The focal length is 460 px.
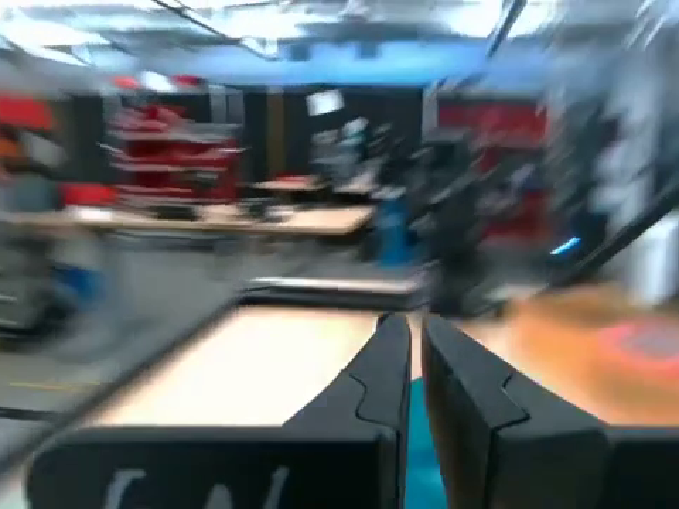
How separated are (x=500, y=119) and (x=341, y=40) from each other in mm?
1499

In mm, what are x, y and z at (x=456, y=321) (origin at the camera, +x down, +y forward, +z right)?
(109, 732, 190)

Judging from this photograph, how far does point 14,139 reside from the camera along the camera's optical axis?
255.2 cm

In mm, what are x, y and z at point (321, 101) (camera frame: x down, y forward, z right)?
(-1323, 3985, -145)

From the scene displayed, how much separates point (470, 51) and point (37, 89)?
10.255ft

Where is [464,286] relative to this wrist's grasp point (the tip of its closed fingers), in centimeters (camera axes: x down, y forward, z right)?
(3.2, 62.9, 18.7)

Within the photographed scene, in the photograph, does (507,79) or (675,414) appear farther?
(507,79)

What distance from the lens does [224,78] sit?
4.037 metres

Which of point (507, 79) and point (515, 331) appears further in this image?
point (507, 79)

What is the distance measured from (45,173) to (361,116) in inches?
93.33

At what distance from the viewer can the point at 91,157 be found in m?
3.005

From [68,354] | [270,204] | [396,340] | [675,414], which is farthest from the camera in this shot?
[68,354]

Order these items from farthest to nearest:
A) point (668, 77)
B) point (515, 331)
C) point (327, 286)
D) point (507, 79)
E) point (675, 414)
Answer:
point (507, 79) > point (668, 77) > point (327, 286) > point (515, 331) > point (675, 414)

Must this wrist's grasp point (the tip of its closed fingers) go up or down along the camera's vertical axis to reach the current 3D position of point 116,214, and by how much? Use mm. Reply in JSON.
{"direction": "up", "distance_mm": 224}

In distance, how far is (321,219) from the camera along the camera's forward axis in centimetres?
226.4

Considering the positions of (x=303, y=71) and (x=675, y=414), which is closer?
(x=675, y=414)

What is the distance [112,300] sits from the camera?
2.794 m

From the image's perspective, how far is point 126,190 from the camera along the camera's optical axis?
281.3cm

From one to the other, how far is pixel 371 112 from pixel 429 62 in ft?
2.084

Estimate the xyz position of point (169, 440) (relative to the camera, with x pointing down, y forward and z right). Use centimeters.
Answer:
(1.4, 3.6, -1.3)

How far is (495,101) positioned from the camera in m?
3.761

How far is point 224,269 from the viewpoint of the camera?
3.811 metres

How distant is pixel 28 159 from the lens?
254.2 centimetres

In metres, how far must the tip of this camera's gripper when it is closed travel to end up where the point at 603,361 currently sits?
0.476

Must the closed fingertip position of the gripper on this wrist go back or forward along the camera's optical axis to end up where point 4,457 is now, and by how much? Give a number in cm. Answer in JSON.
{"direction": "forward", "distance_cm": 28.5}

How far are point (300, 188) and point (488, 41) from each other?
197.8 cm

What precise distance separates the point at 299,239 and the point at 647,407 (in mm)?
2041
